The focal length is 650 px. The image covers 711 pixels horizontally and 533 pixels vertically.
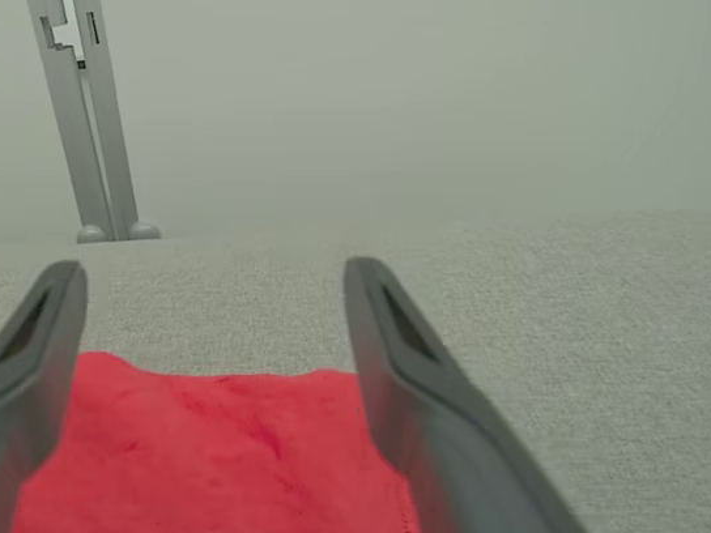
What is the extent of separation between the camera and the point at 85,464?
0.241 metres

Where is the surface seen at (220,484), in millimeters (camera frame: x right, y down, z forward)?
(-52, 84, 249)

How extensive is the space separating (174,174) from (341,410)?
0.552 meters

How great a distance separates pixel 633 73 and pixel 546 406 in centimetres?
57.9

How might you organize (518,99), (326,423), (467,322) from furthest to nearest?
(518,99), (467,322), (326,423)

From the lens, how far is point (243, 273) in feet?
1.384

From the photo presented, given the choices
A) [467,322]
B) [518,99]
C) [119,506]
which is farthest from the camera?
[518,99]

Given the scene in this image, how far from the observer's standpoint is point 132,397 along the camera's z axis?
0.900 ft

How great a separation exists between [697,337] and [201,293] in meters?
0.261

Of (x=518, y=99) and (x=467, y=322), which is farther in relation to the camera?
(x=518, y=99)

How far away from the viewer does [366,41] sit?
71.8cm

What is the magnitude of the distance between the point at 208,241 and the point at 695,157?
62.0cm

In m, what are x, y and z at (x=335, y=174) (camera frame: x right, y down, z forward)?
(-0.024, -0.110, 0.790)

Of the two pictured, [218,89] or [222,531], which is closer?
[222,531]

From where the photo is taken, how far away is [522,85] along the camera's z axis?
0.769m

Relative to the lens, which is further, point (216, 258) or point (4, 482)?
point (216, 258)

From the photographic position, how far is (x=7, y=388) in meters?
0.075

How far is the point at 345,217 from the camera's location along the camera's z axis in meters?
0.822

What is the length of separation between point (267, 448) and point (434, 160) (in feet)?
1.898

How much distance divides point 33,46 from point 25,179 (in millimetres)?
169

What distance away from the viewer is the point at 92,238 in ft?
2.565

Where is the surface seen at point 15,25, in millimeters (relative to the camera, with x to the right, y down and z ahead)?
(-375, -272, 648)

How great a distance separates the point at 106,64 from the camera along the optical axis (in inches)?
26.98
